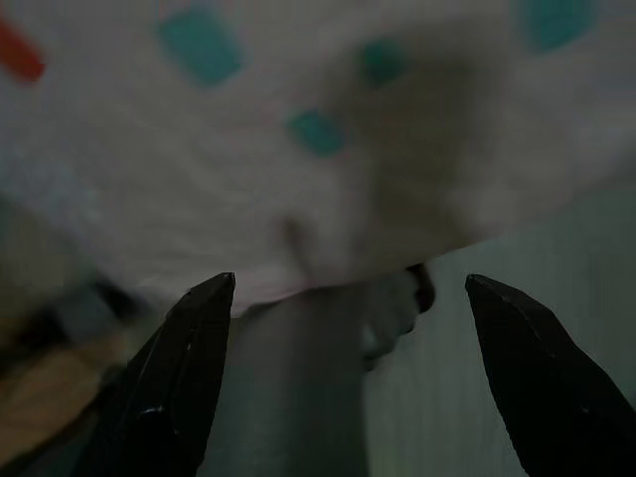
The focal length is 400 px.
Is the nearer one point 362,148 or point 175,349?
point 175,349

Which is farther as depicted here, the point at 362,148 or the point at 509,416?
the point at 362,148

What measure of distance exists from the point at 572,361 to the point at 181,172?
19.4 cm

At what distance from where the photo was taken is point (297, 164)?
208 mm

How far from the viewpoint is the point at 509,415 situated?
0.088m

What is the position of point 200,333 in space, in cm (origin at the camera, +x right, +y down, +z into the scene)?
(-2.4, 2.1, 8.3)

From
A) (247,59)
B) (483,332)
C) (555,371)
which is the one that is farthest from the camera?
(247,59)

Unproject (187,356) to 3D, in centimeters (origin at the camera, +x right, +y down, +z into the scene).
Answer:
(-2.5, 2.3, 7.6)

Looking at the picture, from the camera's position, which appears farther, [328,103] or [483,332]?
[328,103]

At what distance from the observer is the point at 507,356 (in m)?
0.090

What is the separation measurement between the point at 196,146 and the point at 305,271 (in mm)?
103

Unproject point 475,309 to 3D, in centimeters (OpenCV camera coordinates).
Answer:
(4.2, 2.0, 10.8)

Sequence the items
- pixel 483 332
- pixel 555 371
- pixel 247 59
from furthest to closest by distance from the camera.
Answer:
pixel 247 59
pixel 483 332
pixel 555 371

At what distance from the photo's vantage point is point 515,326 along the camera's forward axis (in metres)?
0.087

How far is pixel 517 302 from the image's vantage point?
90 millimetres

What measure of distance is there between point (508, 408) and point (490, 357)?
1.3cm

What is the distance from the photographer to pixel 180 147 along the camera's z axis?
0.207 m

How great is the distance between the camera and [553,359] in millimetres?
74

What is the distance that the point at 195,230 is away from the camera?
0.775 feet

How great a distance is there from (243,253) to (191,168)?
2.47 inches

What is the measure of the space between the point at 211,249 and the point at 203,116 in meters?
0.087

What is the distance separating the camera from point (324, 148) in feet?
0.659

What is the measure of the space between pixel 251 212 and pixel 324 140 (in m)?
0.058
